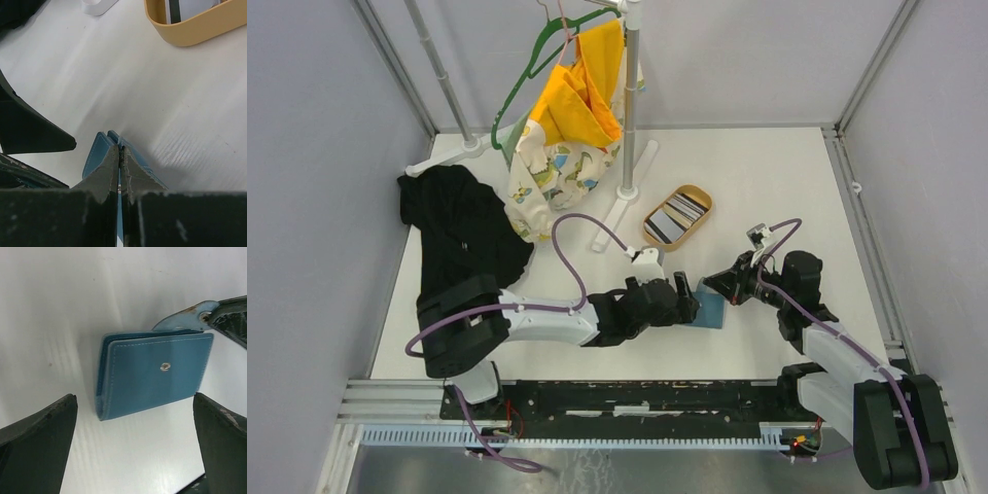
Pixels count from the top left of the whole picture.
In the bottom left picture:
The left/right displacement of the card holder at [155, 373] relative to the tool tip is 1.7 cm right.
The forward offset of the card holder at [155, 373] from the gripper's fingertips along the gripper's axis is 3.3 cm.
